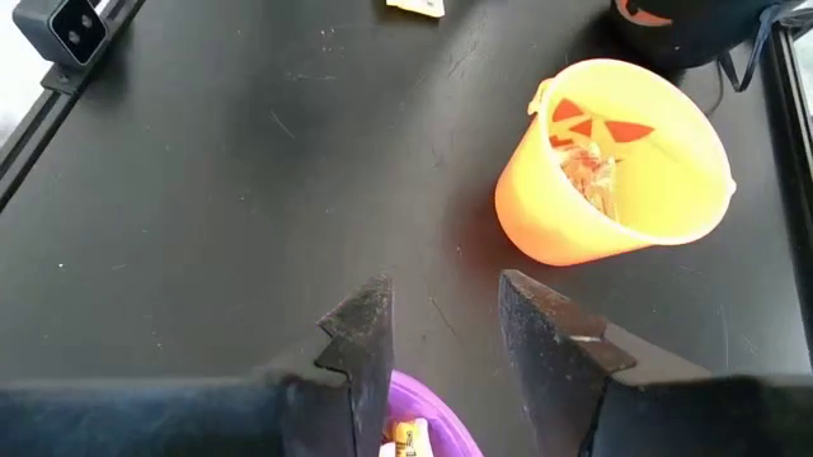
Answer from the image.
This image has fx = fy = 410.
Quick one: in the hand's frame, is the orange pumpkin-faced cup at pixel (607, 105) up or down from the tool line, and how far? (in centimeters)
In the gripper's frame, the vertical correction needed to align with the orange pumpkin-faced cup at pixel (607, 105) is 3.0 centimeters up.

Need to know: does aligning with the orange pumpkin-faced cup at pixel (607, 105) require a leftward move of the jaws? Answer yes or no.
No

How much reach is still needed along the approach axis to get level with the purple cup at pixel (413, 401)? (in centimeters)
The fingertips would draw level with the purple cup at pixel (413, 401) after a forward move of 6.3 centimeters.

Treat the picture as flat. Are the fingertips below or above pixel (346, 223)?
The fingertips appear below pixel (346, 223) in the picture.

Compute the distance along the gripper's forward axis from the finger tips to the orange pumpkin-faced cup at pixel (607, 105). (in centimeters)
For the fingertips to be even with the orange pumpkin-faced cup at pixel (607, 105), the arm must advance 25.3 centimeters.

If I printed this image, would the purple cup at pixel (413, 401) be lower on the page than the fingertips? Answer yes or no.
Yes.

